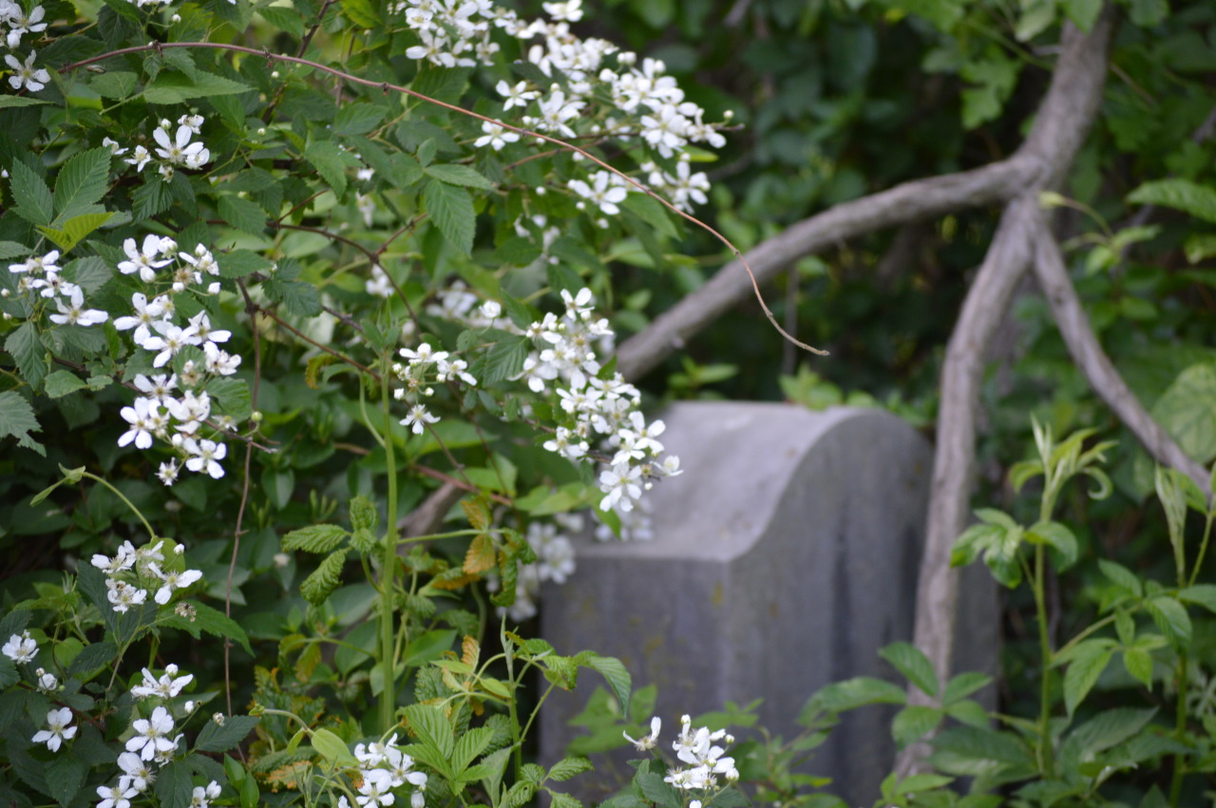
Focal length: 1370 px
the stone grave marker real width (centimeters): 45.8
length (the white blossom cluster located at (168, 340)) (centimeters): 15.6
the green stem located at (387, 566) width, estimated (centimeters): 0.8
